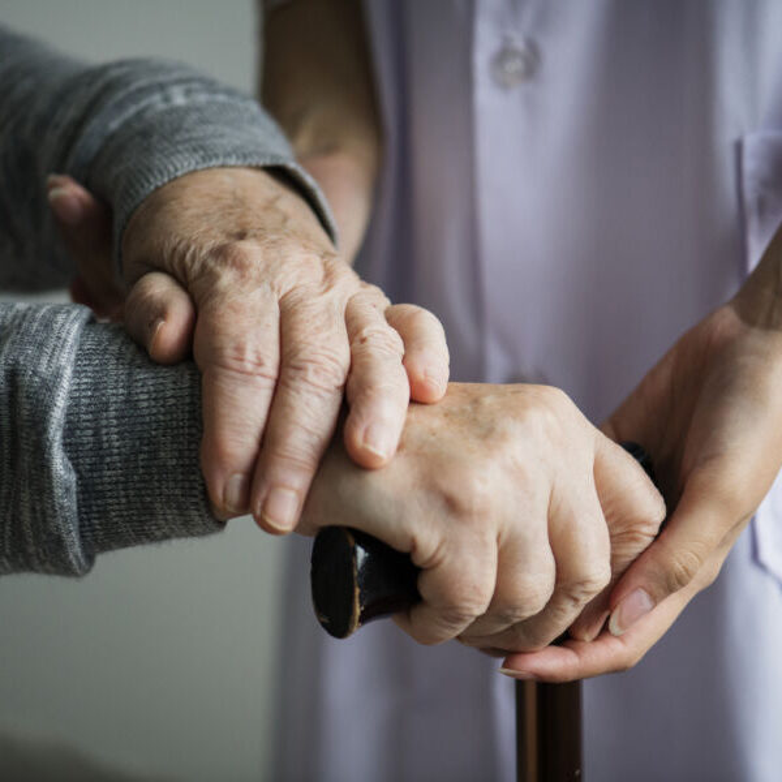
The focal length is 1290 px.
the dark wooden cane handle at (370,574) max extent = 12.6 centimeters
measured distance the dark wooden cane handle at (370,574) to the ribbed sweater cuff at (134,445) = 10.8 centimeters
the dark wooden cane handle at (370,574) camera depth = 44.7 centimeters
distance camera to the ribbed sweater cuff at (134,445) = 48.9 centimeters
